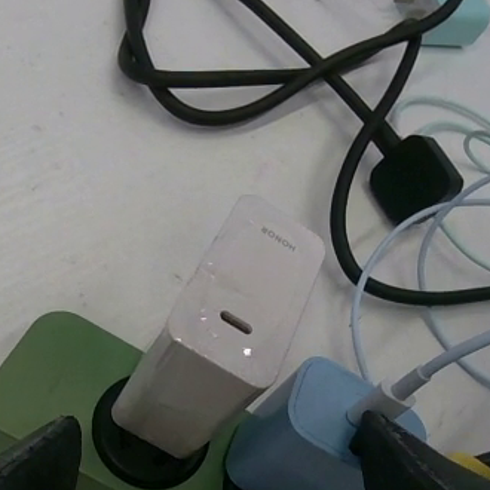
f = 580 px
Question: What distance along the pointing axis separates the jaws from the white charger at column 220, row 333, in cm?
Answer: 0.9 cm.

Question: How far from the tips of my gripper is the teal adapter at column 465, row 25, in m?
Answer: 0.326 m.

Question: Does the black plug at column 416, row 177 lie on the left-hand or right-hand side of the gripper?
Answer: Right.

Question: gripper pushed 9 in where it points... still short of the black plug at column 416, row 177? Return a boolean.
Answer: False

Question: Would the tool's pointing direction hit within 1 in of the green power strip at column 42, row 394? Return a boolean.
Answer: False

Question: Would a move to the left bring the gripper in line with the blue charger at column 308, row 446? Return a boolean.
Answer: False

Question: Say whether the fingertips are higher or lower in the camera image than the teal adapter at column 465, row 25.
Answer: Lower.

